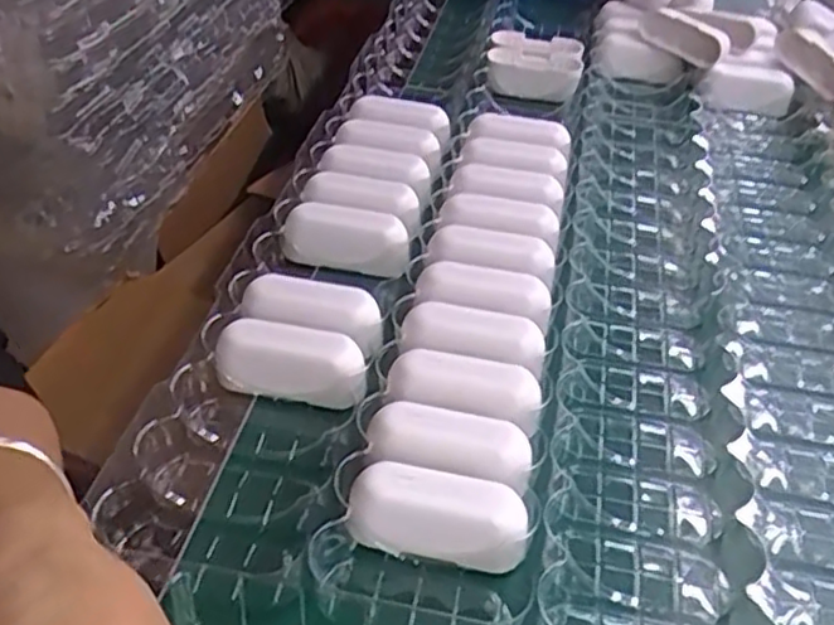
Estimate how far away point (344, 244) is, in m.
0.40
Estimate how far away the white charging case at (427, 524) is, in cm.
28.7
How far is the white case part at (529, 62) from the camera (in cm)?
57.7
